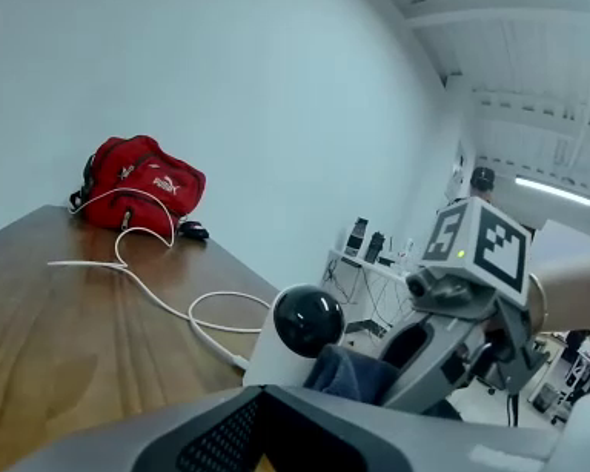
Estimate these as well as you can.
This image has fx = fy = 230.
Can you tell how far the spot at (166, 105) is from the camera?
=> 30.0 inches
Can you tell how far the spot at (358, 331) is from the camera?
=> 79.8 inches
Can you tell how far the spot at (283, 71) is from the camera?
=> 40.9 inches
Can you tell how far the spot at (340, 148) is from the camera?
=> 55.2 inches
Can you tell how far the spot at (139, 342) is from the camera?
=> 7.5 inches
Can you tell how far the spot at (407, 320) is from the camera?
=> 8.3 inches
